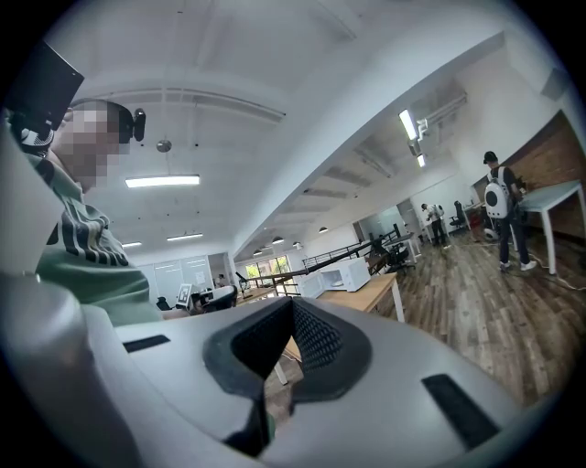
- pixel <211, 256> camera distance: 5.18 metres
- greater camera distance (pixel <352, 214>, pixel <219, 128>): pixel <352, 214>
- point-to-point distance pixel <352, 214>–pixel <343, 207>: 0.65 metres
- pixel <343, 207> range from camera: 7.27 metres
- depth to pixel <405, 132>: 2.69 metres
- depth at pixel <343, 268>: 1.18 metres
